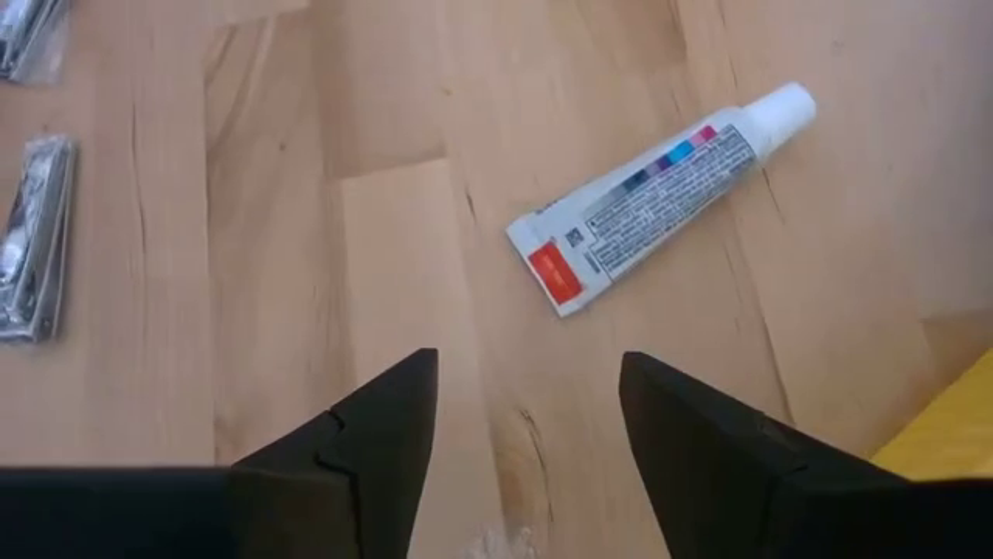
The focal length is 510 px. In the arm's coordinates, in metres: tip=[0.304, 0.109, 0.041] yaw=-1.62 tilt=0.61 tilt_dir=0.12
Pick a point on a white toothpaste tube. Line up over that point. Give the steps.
White toothpaste tube: pixel (652, 196)
Where the gripper would land: (545, 380)
Offset right in the image ≈ 0.034 m
Offset up in the image ≈ 0.055 m
Image right, in the arm's axes = (cos(yaw), sin(yaw)) = (cos(-1.62), sin(-1.62)) = (-0.049, -0.999)
Image up, in the arm's axes = (-sin(yaw), cos(yaw)) = (0.999, -0.049)
Move = offset right × image right + offset up × image up = 0.034 × (-0.049, -0.999) + 0.055 × (0.999, -0.049) = (0.053, -0.037) m
Goal = tip + move = (0.304, 0.109) + (0.053, -0.037) = (0.357, 0.072) m
Distance to move = √(0.053² + (-0.037)²) = 0.065 m
Lined up before moving (within 0.02 m)? 0.065 ≥ 0.02, so no
